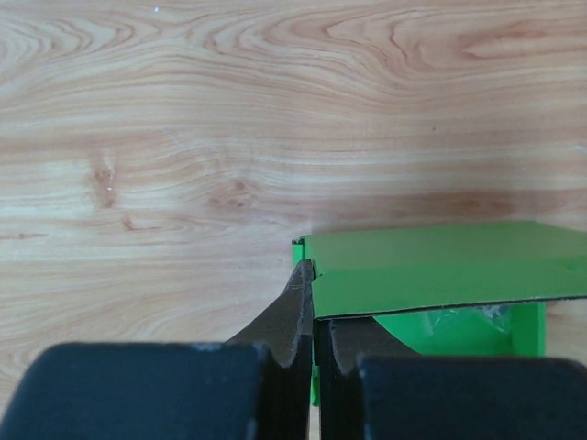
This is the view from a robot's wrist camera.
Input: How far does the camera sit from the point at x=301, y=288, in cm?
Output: Somewhere near 11 centimeters.
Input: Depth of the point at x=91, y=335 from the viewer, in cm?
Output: 27 centimeters from the camera.
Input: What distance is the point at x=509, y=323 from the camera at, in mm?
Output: I'd estimate 214 millimeters.
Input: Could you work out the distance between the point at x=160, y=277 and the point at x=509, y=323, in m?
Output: Around 0.21 meters, point to point.
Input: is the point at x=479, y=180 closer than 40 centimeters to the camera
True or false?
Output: True
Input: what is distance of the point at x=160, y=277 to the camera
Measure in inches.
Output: About 10 inches from the camera.
